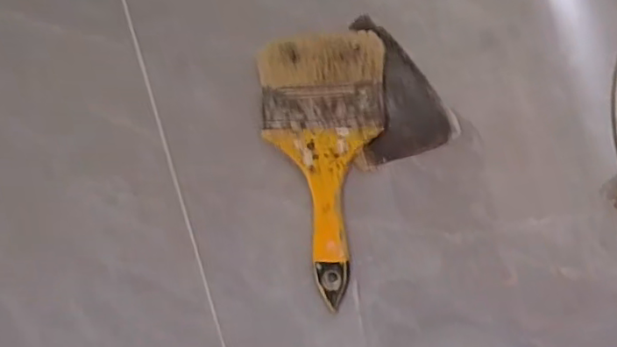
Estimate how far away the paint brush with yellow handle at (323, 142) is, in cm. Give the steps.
Opposite edges: (333, 33), (333, 311)
Actual span ≈ 22.0 cm
Span in the image = 311 - 33 = 278 px
Focal length ≈ 620 px
Distance from the camera = focal length · actual span / span in the image = 620 · 22.0 / 278 = 49.1 cm
